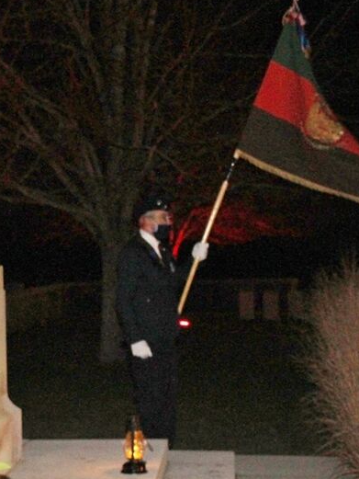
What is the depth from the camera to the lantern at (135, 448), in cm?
814.8
